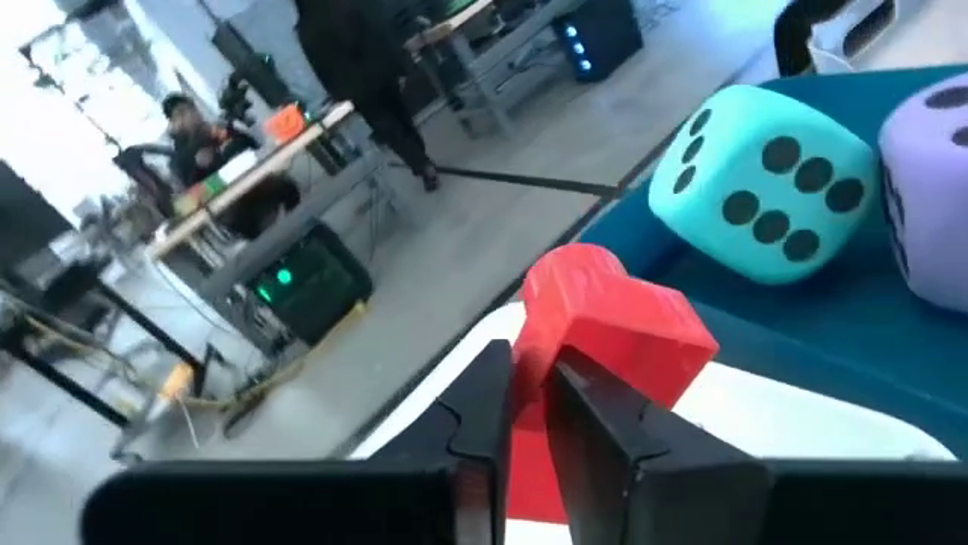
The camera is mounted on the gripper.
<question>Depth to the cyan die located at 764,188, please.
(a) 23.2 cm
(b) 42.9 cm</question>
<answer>a</answer>
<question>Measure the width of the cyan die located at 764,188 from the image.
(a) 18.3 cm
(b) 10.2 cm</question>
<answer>b</answer>
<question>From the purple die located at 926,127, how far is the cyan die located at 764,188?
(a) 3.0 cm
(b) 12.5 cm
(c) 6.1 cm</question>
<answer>c</answer>
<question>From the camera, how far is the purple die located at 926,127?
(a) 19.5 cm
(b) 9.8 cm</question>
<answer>a</answer>
